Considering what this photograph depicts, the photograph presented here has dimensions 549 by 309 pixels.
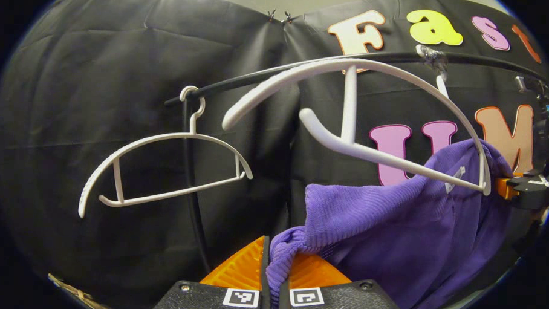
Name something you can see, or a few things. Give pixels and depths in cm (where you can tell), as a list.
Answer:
- tilted hanger [354,109]
- empty hanger [160,169]
- black rail [243,81]: 23.4 cm
- purple knit sweater [402,236]

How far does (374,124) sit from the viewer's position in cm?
58.2

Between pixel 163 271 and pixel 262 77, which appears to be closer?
pixel 262 77

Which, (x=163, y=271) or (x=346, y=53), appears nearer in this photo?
(x=163, y=271)

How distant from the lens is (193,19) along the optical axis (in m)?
0.48

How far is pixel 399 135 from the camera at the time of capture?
0.52 m

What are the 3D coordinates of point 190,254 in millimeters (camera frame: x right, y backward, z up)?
(-244, -456, -333)

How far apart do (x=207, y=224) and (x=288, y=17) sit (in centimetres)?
125.9

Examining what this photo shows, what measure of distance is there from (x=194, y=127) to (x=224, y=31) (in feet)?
1.91

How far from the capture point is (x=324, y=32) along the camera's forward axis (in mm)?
732

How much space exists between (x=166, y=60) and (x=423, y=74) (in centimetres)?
81.1

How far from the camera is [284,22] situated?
0.90 m

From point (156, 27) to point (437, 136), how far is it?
94.7 centimetres

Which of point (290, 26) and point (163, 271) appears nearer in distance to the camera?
point (163, 271)

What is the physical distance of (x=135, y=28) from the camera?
1.094 feet

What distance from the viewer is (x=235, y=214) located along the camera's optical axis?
1.790 ft

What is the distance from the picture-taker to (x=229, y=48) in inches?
23.61

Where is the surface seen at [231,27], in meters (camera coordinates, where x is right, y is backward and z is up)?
(-0.175, -0.613, 0.583)
